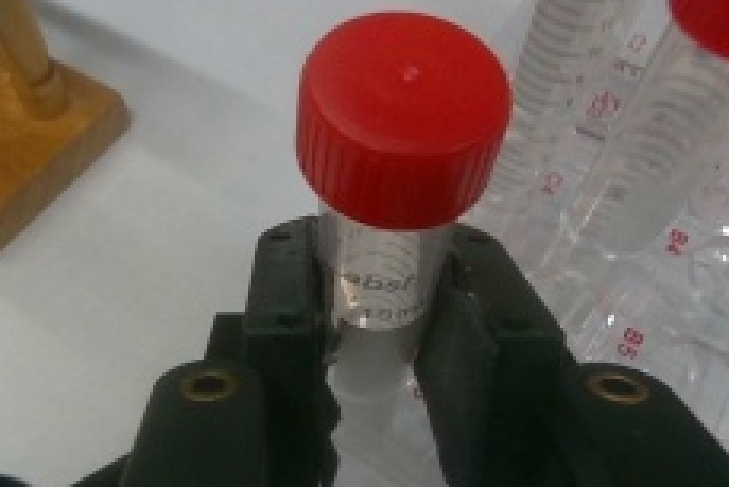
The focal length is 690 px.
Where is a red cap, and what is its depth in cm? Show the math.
Pixel: (405, 93)
Edge pixels: (402, 14), (402, 227)
Size in pixels = 227 - 14 = 213 px
True size ≈ 1.8 cm
Depth = focal length * true size / size in pixels = 690 * 1.8 / 213 = 5.8 cm
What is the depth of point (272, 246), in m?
0.096
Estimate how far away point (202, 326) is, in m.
0.195
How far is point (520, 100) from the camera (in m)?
0.145
